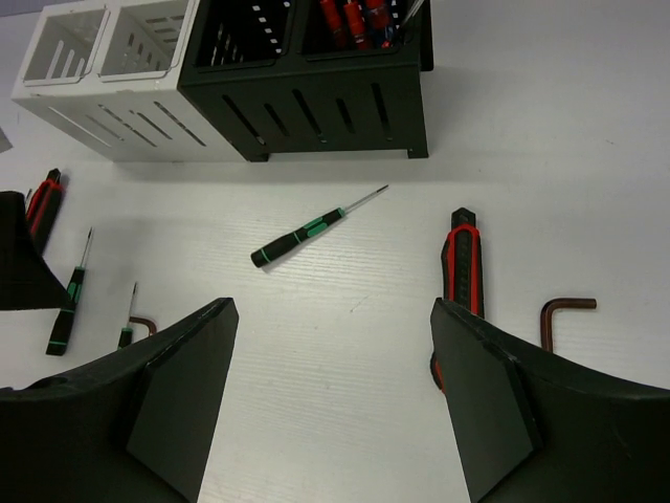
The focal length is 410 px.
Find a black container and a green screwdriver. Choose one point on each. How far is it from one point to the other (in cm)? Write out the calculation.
Black container: pixel (266, 75), depth ~ 30.3 cm
Green screwdriver: pixel (283, 245), depth ~ 39.0 cm
Offset in the image plane ~ 12.4 cm
Depth offset = 39.0 - 30.3 = 8.7 cm
Total distance = sqrt(offset in the image plane**2 + depth offset**2) = sqrt(12.4**2 + 8.7**2) = 15.1 cm
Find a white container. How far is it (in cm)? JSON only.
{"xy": [98, 75], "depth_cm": 35.6}
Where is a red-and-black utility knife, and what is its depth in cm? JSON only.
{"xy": [462, 252], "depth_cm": 33.9}
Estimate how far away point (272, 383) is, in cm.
36.8
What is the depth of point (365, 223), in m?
0.387
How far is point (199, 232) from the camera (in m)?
0.435
